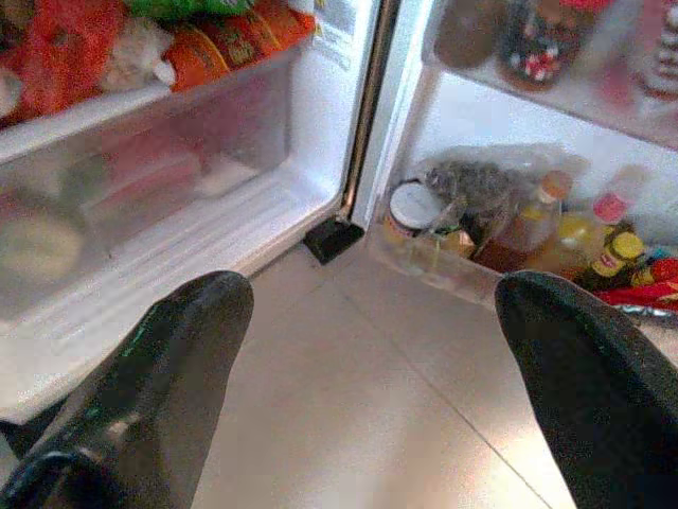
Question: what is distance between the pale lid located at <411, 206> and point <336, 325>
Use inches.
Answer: 10.4in

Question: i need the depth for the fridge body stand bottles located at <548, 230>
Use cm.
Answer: 57.3cm

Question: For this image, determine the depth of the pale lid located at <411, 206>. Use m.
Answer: 0.628m

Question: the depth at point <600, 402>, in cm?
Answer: 6.8cm

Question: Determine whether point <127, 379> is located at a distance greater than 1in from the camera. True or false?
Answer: True

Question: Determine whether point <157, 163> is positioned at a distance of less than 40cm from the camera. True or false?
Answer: False

